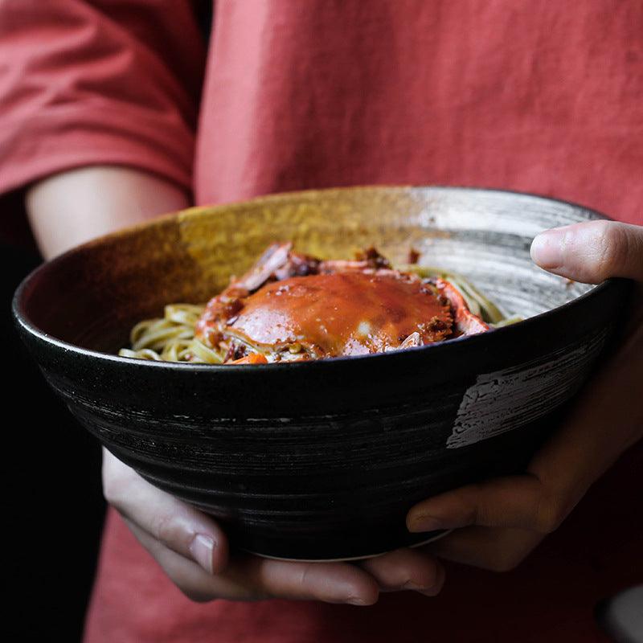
Q1. Determine the length of the red crab shell at [329, 309].
A1. Around 10.2 cm, longest side.

Q2. How long is the bowl rim at [310, 362] physically?
A2. Best guess, 19.1 cm.

Q3. Camera-to-bowl rim at [310, 362] range?
A3. It's roughly 30.8 cm from the lens.

Q4. Quick one: depth of the red crab shell at [329, 309]?
A4. That's 39.8 cm.

